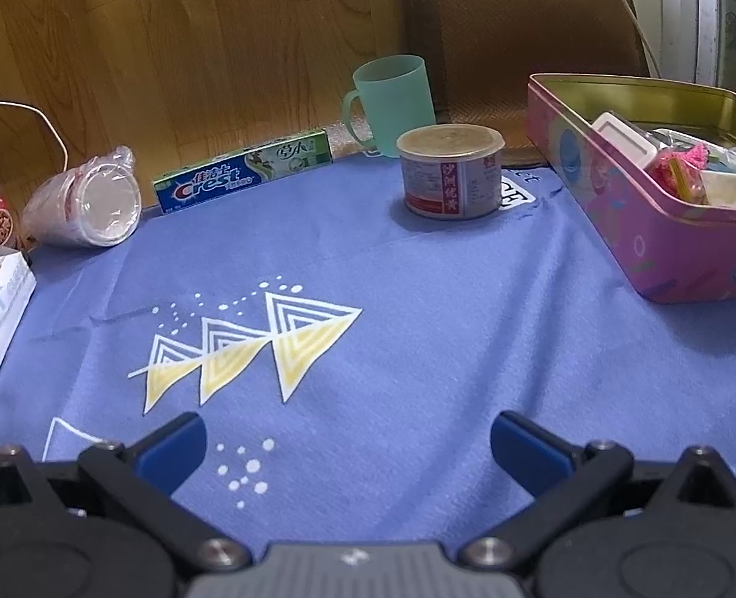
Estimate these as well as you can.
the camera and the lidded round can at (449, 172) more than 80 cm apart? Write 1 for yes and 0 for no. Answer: 0
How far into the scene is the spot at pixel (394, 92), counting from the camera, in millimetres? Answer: 446 mm
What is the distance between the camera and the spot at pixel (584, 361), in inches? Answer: 8.6 in
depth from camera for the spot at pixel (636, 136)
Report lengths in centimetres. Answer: 31.4 cm
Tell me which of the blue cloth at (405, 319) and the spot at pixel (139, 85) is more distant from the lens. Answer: the spot at pixel (139, 85)
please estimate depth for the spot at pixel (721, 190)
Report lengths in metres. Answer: 0.238 m
